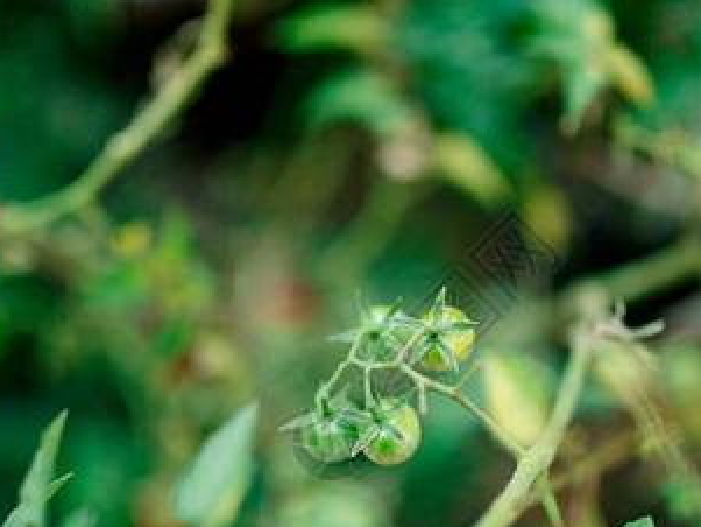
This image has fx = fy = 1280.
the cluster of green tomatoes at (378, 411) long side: 2.0 inches
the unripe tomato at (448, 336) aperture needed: 0.6 inches
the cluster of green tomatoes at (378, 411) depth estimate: 12.4 inches
